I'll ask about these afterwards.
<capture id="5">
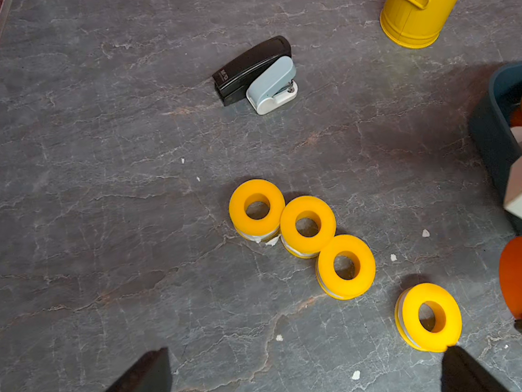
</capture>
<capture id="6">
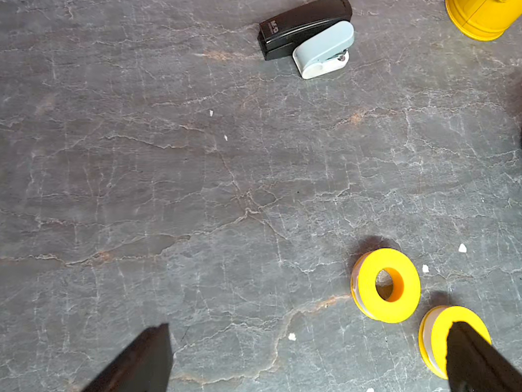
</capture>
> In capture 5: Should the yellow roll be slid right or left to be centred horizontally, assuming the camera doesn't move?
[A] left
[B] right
A
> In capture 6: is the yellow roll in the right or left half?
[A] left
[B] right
B
